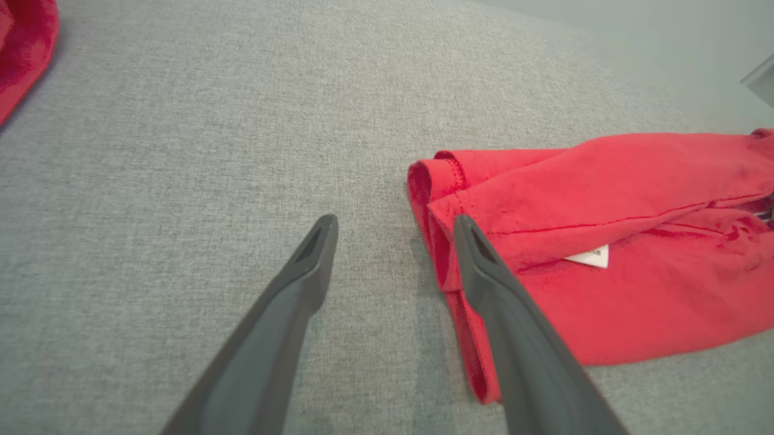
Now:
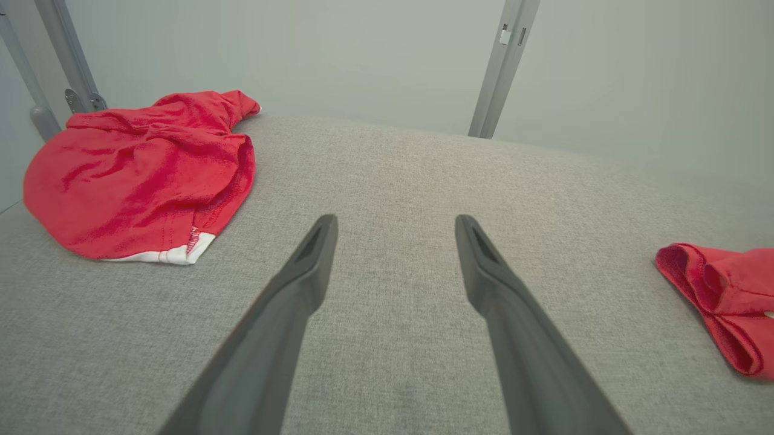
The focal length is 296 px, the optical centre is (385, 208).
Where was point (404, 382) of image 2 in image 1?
[299, 349]
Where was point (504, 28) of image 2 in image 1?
out of view
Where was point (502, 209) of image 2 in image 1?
[453, 86]
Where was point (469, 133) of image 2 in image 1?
out of view
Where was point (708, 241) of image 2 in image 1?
[681, 130]
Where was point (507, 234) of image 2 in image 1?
[457, 122]
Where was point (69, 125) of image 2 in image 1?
out of view
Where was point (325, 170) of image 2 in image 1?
[187, 26]
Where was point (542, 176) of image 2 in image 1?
[506, 43]
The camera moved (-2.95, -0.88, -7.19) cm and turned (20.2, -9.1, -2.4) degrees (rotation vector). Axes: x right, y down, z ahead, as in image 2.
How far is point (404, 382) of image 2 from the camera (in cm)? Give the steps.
Same point in image 1: (299, 349)
Lens distortion: small
Without the rotation = (299, 349) rotated by (-20.2, 9.1, 2.4) degrees = (322, 496)
Parallax in y = 496 − 382 = 114 px
Pixels from centre = 496 − 208 = 288 px
Depth = (focal length × move down − pixels from centre × move ahead) ÷ parallax = (296 × (-0.88) − 288 × (-7.19)) ÷ 114 = (-260.48 − (-2070.72)) ÷ 114 = 1810.24 ÷ 114 = 15.9 cm
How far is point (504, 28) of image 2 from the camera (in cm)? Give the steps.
Same point in image 1: out of view, so can't triangulate
Depth by eye ≈ 61.0 cm
